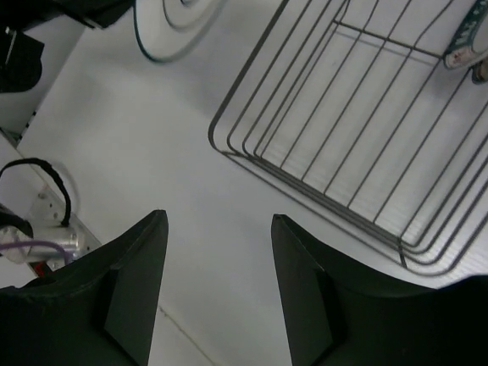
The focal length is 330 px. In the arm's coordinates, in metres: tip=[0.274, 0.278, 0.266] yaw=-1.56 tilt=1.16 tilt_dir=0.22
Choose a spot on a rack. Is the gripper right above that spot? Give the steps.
Rack: pixel (352, 136)
Going straight down, the gripper lands at: (319, 245)
Gap right in the image ≈ 0.050 m
Gap up in the image ≈ 0.123 m
Image right, in the arm's axes = (cos(yaw), sin(yaw)) = (cos(-1.56), sin(-1.56)) = (0.011, -1.000)
Image up, in the arm's axes = (-sin(yaw), cos(yaw)) = (1.000, 0.011)
Move = gap right × image right + gap up × image up = 0.050 × (0.011, -1.000) + 0.123 × (1.000, 0.011) = (0.124, -0.049) m
Target = tip + move = (0.274, 0.278) + (0.124, -0.049) = (0.398, 0.229) m
Distance to move = √(0.124² + (-0.049)²) = 0.133 m
Lined up (within 0.02 m)? 0.133 ≥ 0.02, so no
